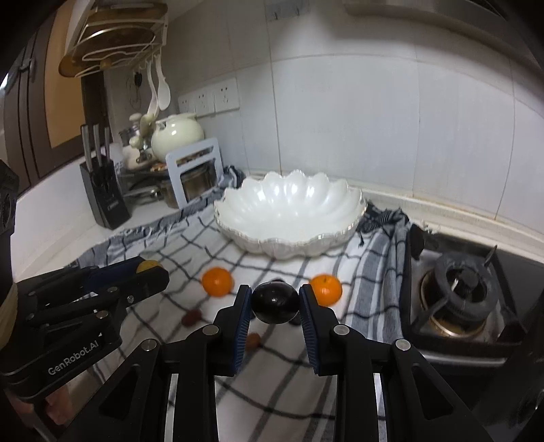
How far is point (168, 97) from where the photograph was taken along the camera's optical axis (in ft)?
1.420

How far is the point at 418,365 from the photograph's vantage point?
49mm

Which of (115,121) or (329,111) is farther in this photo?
(115,121)

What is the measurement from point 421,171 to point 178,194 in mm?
570

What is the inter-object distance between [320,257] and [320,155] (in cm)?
26.2

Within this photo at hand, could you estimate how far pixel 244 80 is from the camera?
1.408 feet

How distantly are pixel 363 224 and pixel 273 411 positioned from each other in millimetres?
351

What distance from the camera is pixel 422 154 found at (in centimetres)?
34.2

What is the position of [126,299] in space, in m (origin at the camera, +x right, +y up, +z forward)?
(-0.090, -0.040, 0.099)

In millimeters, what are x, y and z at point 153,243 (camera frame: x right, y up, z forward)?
(-264, -22, 398)

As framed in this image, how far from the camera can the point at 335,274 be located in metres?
0.294

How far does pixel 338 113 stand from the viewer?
1.266 feet

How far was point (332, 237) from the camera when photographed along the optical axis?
279 mm

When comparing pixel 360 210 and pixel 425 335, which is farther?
pixel 360 210

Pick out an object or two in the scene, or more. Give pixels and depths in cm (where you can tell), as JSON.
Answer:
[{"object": "dark plum", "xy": [275, 302], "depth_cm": 11.0}, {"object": "knife block", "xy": [103, 193], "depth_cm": 44.6}, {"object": "cream teapot", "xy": [176, 137], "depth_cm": 46.1}, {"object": "gas stove", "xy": [455, 299]}, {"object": "white stand", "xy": [195, 176], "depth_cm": 52.2}]

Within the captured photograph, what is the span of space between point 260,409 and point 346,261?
0.815 feet

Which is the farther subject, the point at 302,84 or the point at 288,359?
the point at 302,84

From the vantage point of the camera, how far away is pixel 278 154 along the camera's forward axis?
20.29 inches
